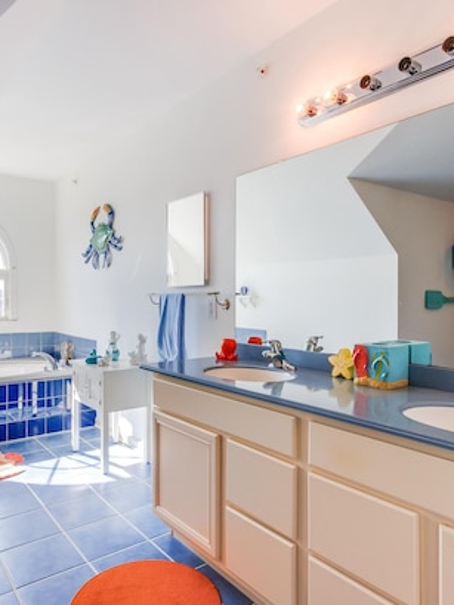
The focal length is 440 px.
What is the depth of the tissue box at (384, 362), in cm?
162.8
